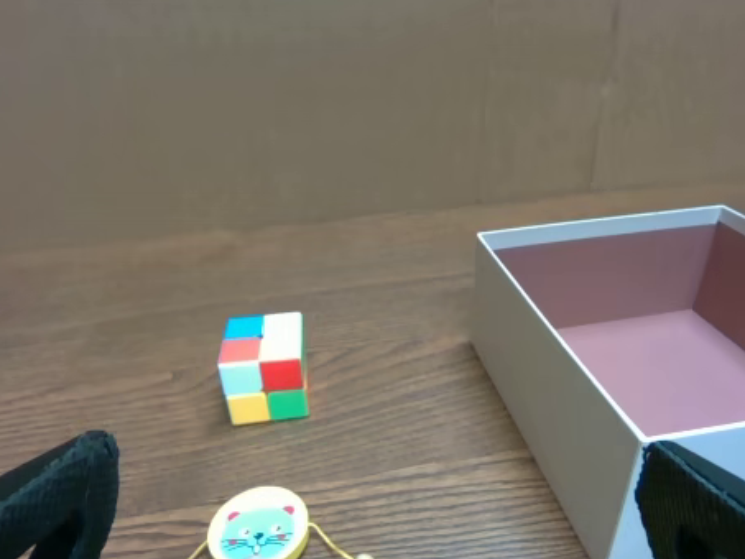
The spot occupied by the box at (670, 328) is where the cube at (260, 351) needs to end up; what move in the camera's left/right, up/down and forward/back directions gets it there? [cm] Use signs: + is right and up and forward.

+29.6, +0.4, +8.8

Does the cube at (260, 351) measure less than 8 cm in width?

Yes

